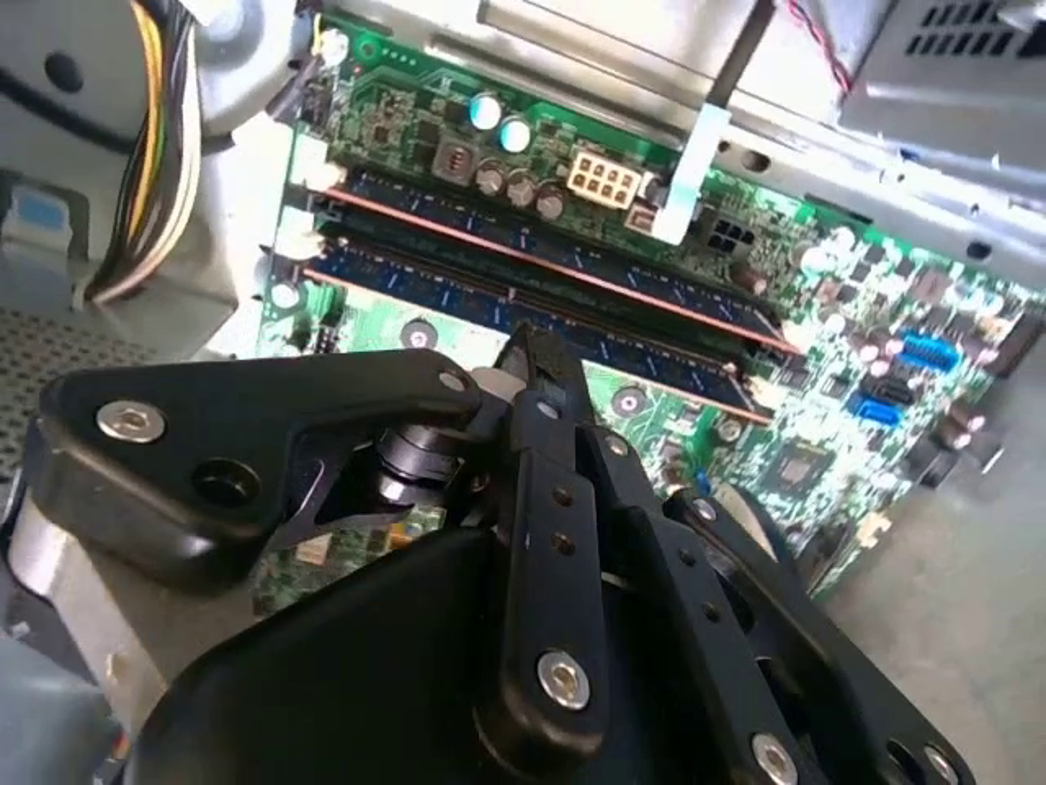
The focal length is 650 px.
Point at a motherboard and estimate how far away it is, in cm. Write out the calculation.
Pixel: (801, 358)
Edges: (289, 171), (987, 467)
Apparent size = √((987 − 289)² + (467 − 171)²) = 758 px
Physical size ≈ 24.8 cm
Depth = focal length × physical size ÷ apparent size = 650 × 24.8 ÷ 758 = 21.3 cm
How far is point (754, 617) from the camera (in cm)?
10.1
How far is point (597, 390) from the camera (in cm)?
22.1
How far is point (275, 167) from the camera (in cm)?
18.9
